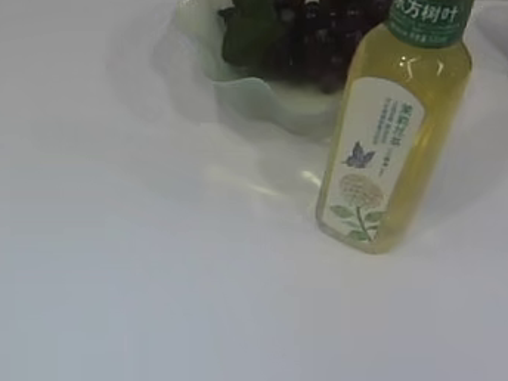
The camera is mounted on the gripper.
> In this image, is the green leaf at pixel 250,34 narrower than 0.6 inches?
No.
